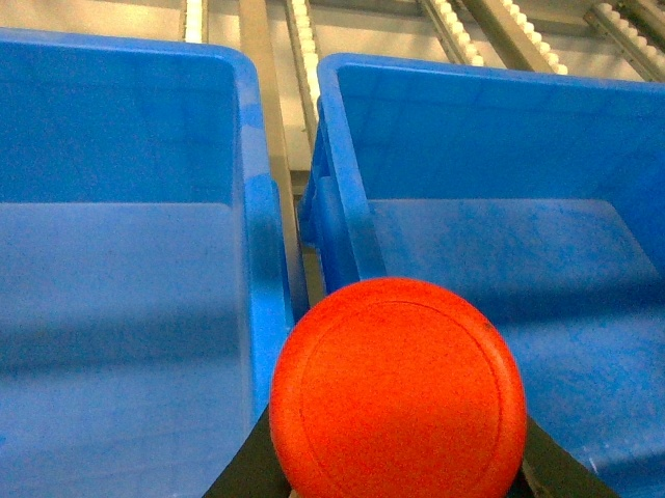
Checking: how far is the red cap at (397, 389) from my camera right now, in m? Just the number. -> 0.065
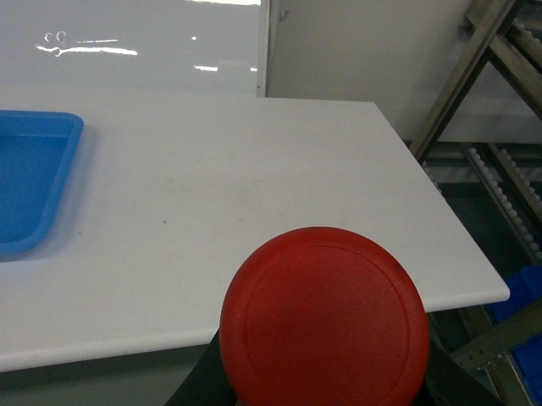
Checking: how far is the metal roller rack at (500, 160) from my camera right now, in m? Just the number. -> 1.390
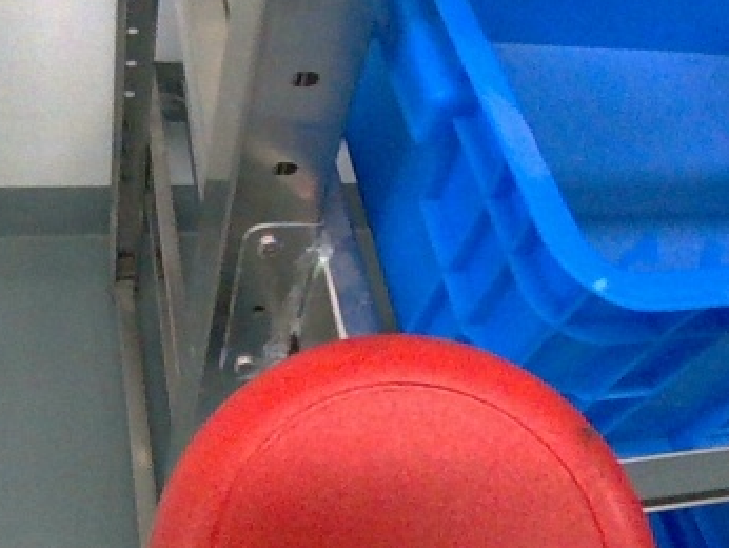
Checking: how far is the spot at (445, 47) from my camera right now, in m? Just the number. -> 0.351
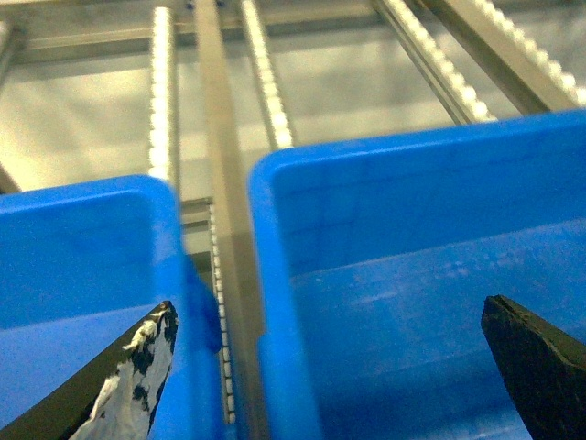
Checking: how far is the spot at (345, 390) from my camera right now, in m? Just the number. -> 0.315
